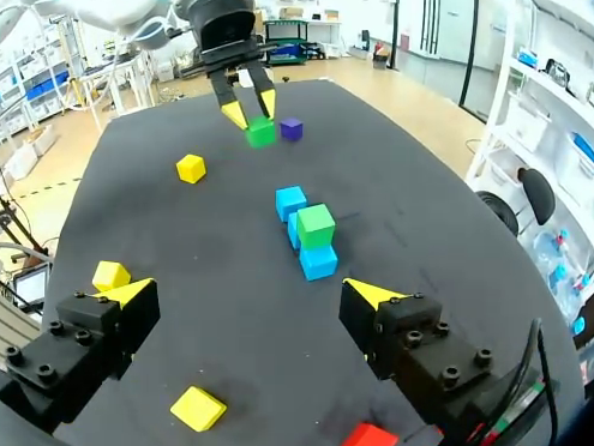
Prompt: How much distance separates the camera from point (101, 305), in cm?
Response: 6.0cm.

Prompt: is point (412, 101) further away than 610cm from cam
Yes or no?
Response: No.

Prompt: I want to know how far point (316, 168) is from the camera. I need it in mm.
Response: 393mm.

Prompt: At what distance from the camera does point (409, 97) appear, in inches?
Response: 105.3in.

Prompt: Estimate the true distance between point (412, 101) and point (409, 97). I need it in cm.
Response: 12.4cm.

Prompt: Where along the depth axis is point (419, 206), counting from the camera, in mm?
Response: 344mm.

